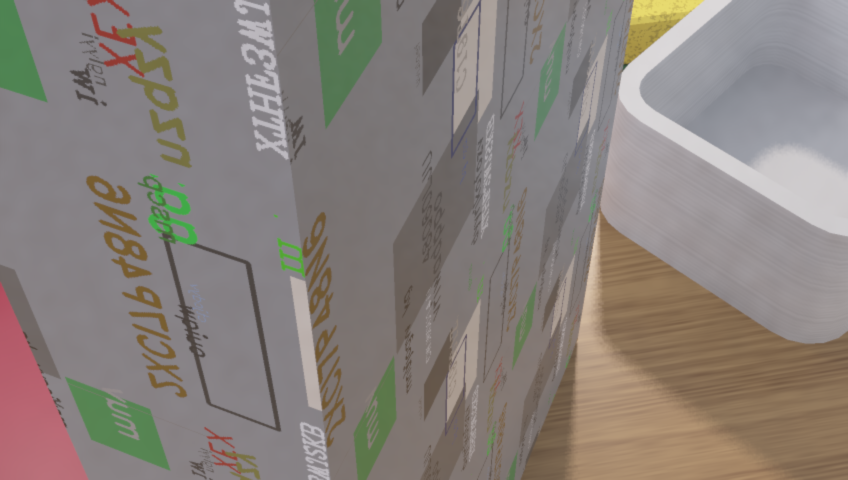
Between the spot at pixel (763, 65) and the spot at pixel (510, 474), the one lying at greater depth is the spot at pixel (763, 65).
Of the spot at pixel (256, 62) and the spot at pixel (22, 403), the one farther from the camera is the spot at pixel (22, 403).
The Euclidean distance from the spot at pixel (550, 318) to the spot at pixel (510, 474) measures 2.3 inches.
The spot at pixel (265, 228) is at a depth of 5.8 inches.
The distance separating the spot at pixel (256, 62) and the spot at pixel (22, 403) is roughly 13.9 inches.
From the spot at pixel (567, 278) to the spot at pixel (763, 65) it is 8.7 inches.
